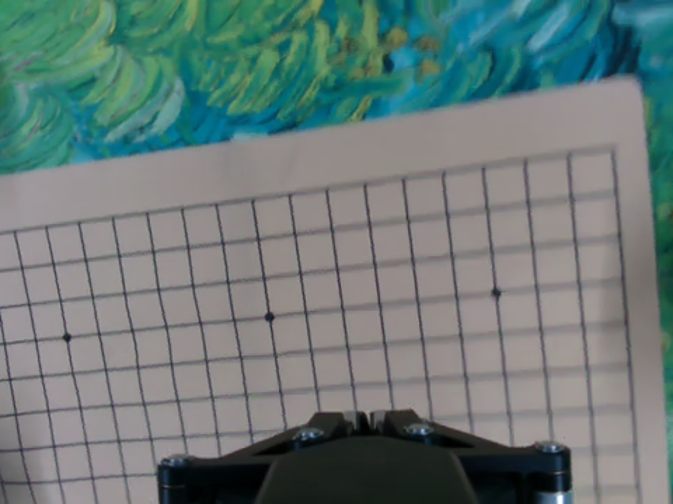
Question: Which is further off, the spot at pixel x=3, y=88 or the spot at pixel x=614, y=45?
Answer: the spot at pixel x=3, y=88

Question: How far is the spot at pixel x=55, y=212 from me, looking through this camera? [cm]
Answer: 40.8 centimeters

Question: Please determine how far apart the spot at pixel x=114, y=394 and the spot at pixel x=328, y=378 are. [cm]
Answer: 14.2 centimeters

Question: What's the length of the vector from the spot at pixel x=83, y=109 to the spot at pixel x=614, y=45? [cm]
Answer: 30.8 centimeters

